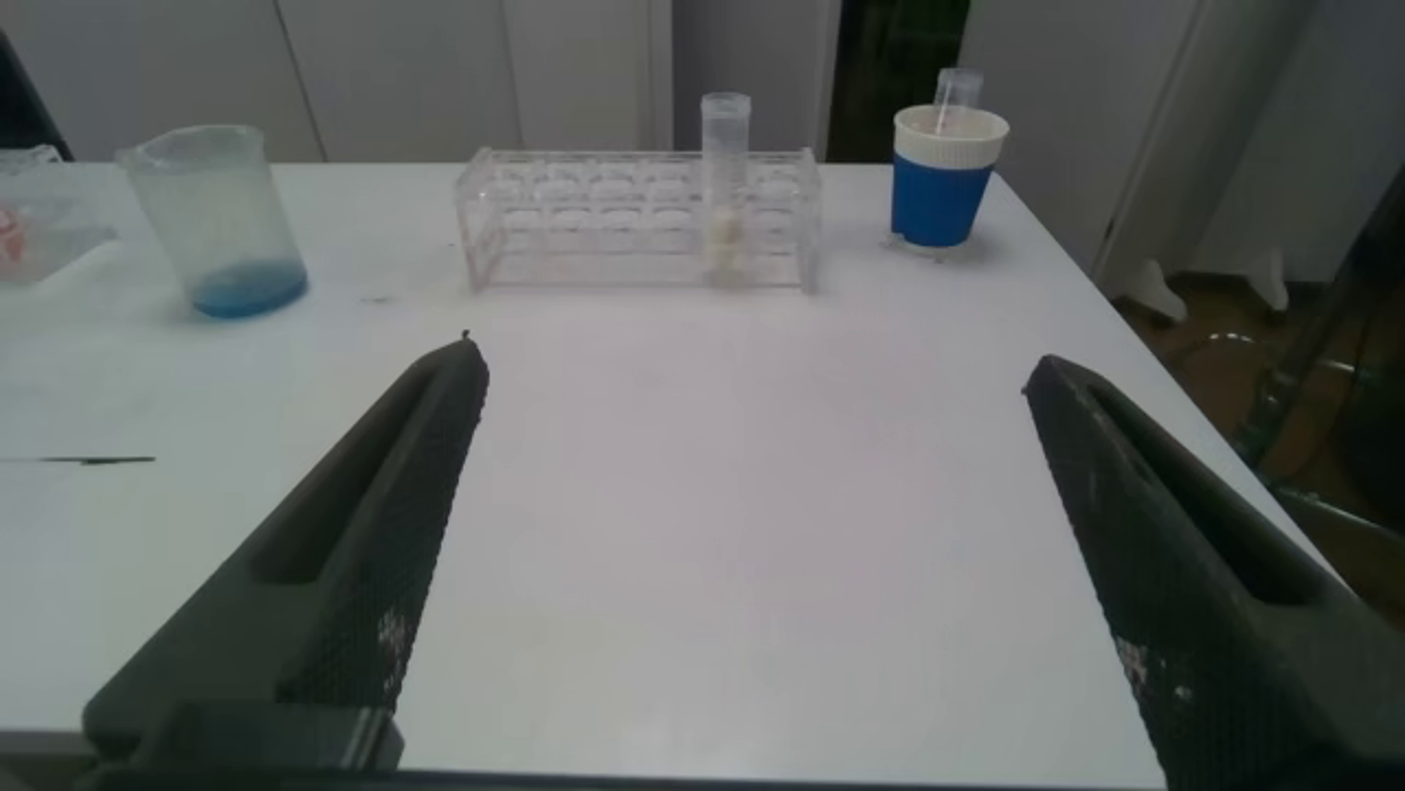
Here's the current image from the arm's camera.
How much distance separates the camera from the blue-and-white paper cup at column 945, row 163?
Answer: 483 millimetres
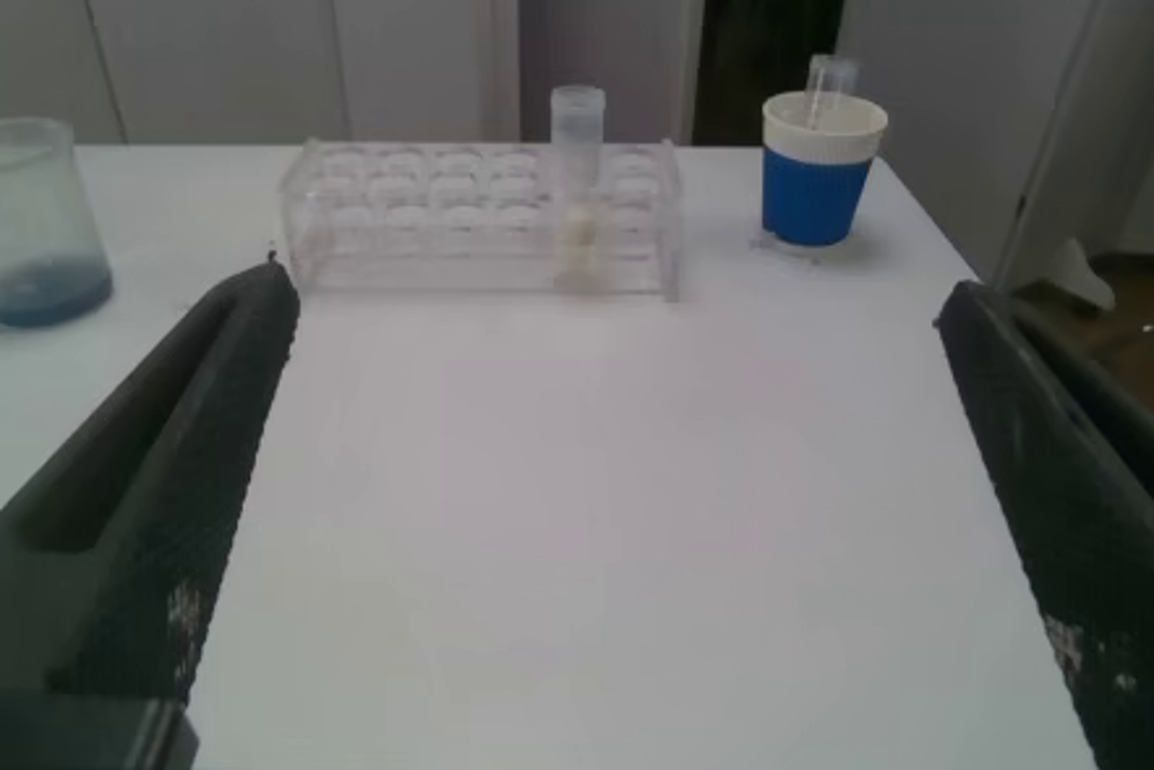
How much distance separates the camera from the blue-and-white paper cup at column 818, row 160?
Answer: 525 millimetres
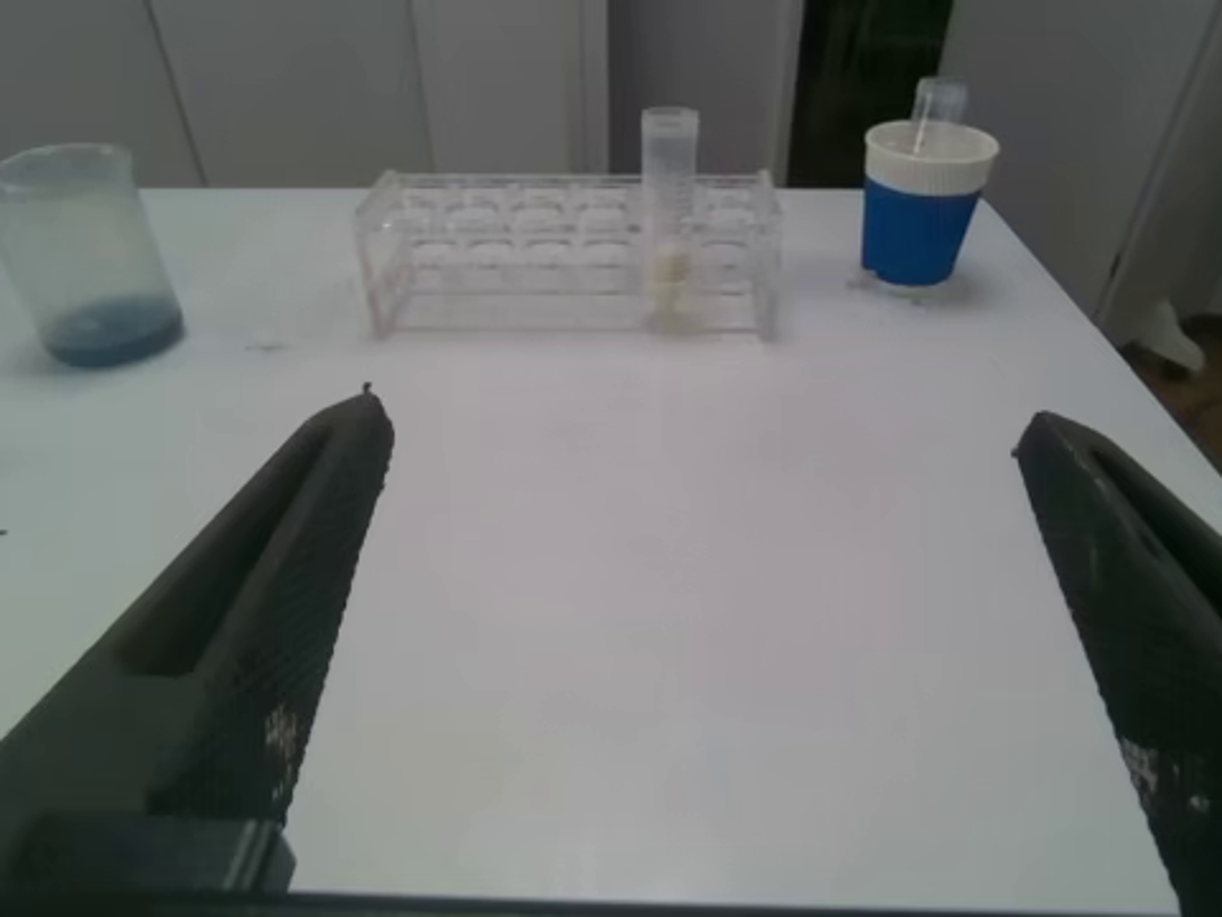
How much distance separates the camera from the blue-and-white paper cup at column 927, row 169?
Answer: 473 millimetres
